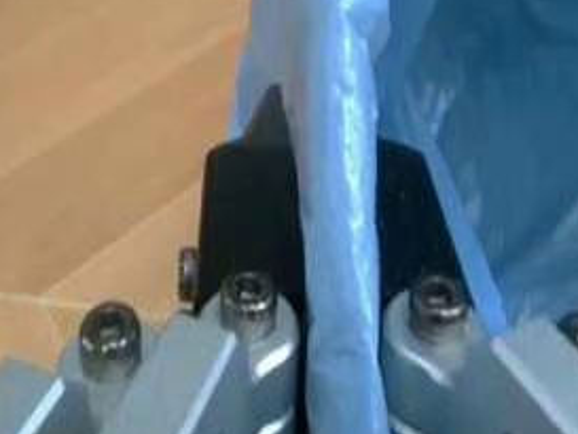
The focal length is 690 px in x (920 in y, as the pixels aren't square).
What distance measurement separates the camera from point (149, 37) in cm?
81.6

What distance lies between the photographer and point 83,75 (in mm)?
780

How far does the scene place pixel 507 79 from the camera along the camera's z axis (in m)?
0.245

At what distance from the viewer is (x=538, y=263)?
0.816 ft

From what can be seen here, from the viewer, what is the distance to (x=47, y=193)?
68.1cm

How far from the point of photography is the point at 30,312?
23.95 inches

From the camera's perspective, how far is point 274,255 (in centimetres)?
10.2

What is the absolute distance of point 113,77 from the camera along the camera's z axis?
777 mm
